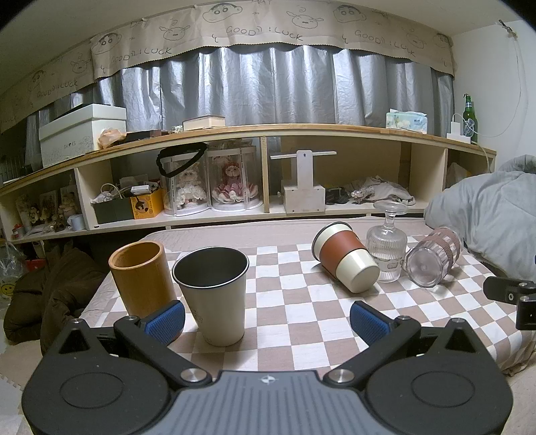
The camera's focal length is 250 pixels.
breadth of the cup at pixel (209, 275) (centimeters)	6.6
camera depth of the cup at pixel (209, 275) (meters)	0.302
